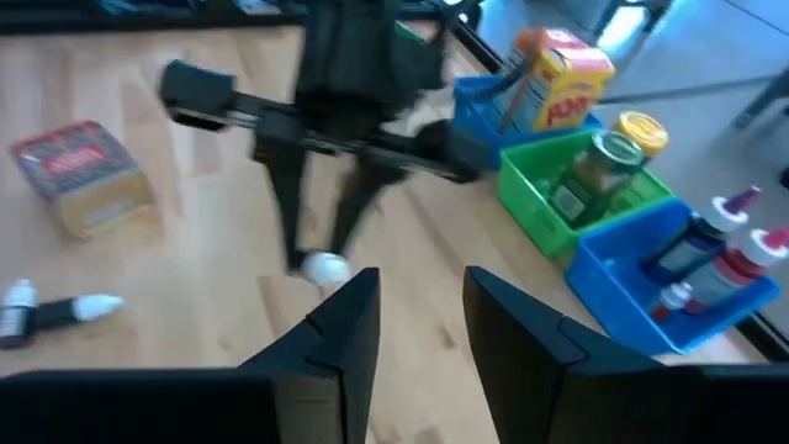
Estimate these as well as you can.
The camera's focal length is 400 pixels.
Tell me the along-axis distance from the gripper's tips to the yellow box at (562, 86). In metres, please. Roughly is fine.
0.33 m
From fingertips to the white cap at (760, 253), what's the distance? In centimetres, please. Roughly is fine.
35 cm
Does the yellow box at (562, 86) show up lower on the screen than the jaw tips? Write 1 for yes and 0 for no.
0
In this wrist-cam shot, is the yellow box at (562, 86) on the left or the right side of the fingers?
right
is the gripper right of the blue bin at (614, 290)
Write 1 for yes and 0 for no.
0
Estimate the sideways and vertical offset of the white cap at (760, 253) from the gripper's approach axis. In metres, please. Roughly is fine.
0.28 m to the right; 0.08 m down
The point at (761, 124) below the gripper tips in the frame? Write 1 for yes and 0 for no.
0
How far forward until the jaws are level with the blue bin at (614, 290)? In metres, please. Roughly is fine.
0.19 m
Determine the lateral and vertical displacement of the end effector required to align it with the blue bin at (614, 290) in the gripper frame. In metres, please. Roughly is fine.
0.17 m to the right; 0.11 m down
